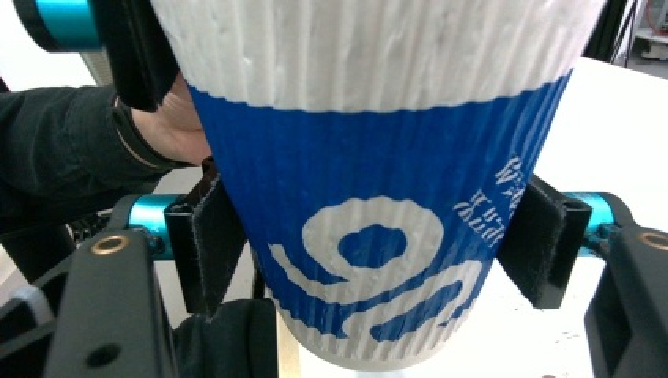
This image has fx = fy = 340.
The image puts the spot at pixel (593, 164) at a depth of 338 mm.
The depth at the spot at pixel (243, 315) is 387 mm.
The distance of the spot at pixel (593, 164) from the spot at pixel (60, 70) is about 2639 mm.
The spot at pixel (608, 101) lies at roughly 445 mm from the camera.
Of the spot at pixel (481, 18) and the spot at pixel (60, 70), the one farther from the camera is the spot at pixel (60, 70).
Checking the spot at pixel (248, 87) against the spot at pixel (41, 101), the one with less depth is the spot at pixel (248, 87).
